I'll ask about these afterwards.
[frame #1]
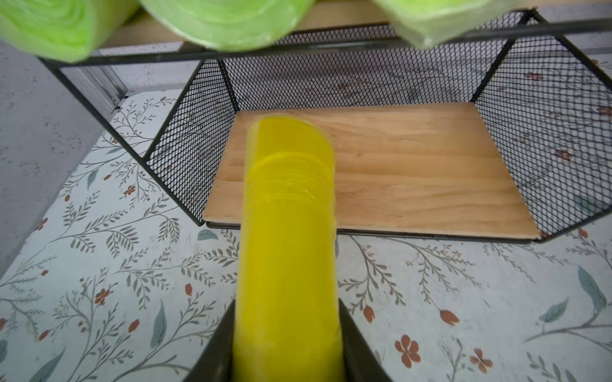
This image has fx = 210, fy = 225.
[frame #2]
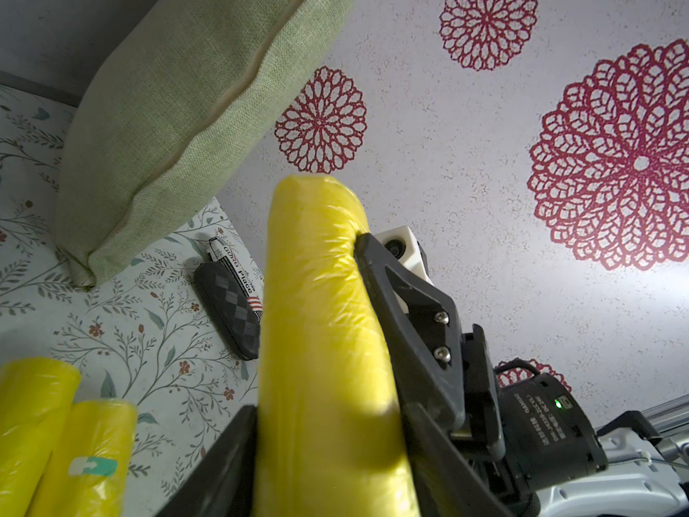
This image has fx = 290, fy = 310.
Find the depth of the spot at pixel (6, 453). about 6.8in
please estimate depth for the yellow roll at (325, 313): about 3.6in
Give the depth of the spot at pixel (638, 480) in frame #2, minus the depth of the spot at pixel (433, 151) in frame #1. 2.9in
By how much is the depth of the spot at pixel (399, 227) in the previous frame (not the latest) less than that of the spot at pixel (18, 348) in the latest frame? 2.1in
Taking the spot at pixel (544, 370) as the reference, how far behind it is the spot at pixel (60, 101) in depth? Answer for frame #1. about 8.3in
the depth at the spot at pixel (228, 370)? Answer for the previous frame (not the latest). about 2.7in
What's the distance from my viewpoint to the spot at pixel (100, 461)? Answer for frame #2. about 8.2in
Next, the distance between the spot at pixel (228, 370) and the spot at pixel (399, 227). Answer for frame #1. about 6.1in
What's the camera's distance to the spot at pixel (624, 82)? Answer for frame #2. about 21.1in
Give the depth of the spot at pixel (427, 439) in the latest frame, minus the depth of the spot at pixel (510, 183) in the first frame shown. -4.1in
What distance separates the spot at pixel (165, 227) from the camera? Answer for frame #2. about 12.1in
